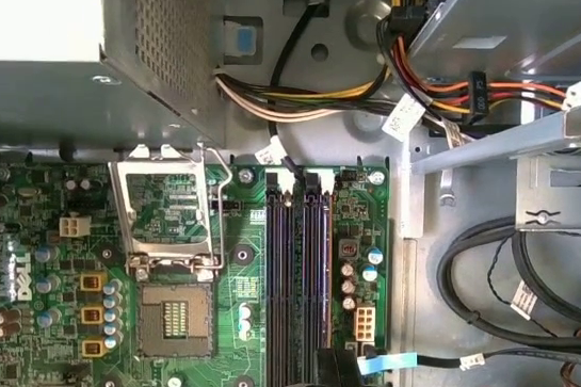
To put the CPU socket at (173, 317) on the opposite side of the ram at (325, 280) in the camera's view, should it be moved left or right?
Right.
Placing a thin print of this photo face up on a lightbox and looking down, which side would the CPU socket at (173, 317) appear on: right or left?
Left.
